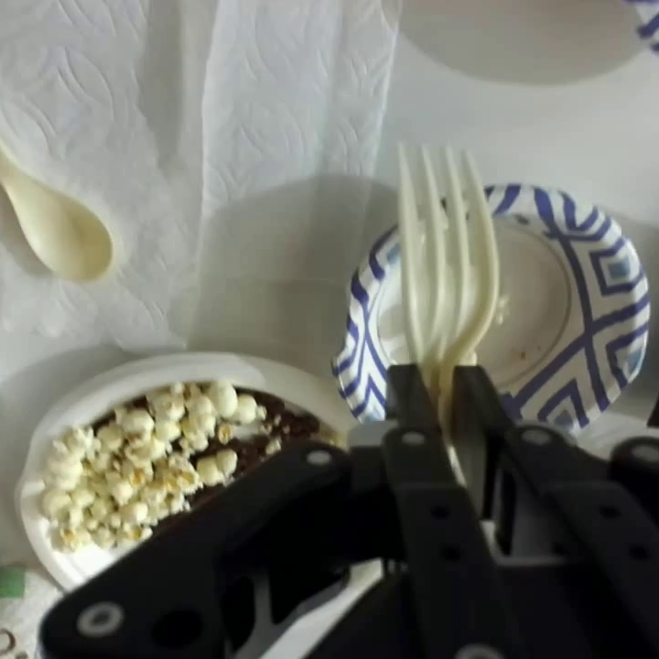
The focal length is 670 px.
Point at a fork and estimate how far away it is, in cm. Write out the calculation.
Pixel: (437, 340)
Edges: (400, 291), (499, 287)
Apparent span = sqrt((499 - 400)^2 + (291 - 287)^2) = 99 px
Actual span: about 2.5 cm
Distance from the camera = focal length * actual span / apparent span = 670 * 2.5 / 99 = 16.9 cm
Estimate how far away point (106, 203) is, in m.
0.313
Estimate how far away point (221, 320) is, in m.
0.344
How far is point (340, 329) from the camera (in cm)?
35.1
